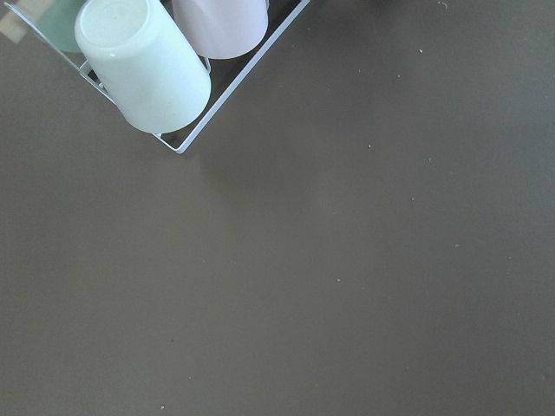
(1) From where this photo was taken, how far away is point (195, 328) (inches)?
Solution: About 15.2 inches.
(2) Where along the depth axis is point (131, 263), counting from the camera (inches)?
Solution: Looks like 15.5 inches.
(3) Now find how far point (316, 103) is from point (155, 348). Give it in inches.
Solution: Somewhere around 11.3 inches.
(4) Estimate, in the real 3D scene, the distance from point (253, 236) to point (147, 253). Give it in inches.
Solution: They're about 4.1 inches apart.
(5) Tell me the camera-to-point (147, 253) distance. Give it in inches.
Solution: I'd say 15.5 inches.
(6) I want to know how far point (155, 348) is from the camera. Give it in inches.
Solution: About 15.2 inches.
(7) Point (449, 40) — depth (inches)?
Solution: Close to 16.0 inches.
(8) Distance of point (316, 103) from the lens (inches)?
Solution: Maybe 15.9 inches.
